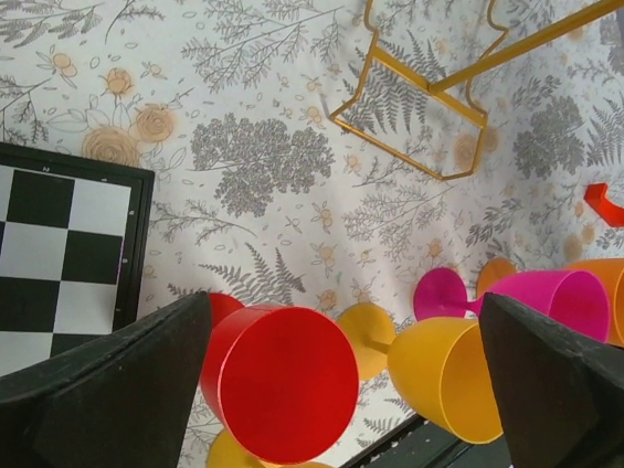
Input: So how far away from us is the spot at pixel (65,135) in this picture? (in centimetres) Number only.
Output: 36.2
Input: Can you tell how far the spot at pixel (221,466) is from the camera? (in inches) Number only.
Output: 15.7
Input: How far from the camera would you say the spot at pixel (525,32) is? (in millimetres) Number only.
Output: 582
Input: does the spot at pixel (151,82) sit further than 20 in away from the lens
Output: no
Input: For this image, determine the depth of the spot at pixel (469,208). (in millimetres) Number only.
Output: 532
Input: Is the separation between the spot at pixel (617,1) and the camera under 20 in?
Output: yes
